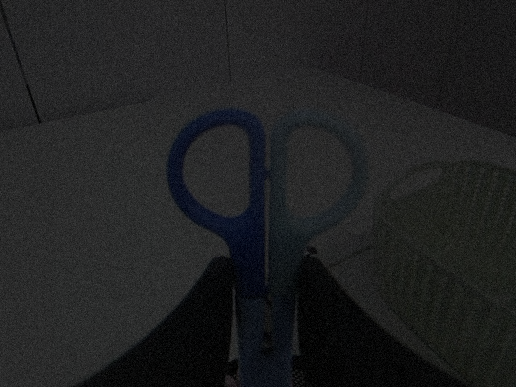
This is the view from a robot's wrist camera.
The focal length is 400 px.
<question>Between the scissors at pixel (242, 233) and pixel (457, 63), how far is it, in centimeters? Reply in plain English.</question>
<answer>About 131.0 centimetres.</answer>
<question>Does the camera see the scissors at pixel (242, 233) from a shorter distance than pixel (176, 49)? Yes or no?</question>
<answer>Yes</answer>
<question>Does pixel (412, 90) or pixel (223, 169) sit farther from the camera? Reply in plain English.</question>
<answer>The farther one is pixel (412, 90).</answer>
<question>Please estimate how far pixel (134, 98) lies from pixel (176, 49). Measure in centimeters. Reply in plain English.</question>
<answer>13.2 centimetres or so.</answer>
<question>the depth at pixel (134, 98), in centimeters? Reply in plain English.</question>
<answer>It's about 81.9 centimetres away.</answer>
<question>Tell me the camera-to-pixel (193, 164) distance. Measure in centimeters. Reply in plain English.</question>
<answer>Approximately 56.7 centimetres.</answer>
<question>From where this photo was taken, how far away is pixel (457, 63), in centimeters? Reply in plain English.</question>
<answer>Estimated at 121.0 centimetres.</answer>
